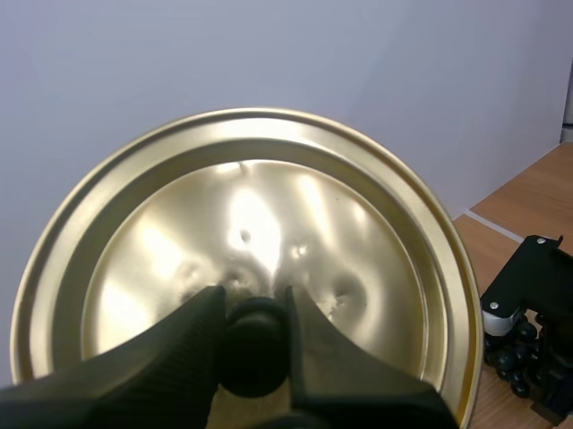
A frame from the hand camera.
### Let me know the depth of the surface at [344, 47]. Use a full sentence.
The distance between the lens and the surface at [344, 47] is 15 inches.

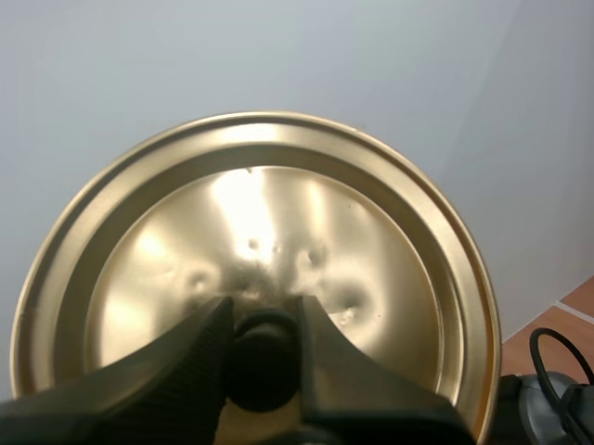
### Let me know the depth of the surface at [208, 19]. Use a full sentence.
The distance between the lens and the surface at [208, 19] is 15 inches.

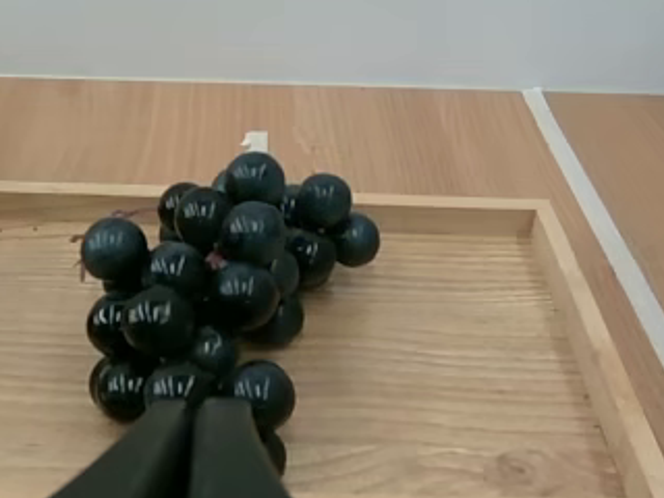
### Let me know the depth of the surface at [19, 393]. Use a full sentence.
The distance between the lens and the surface at [19, 393] is 11 inches.

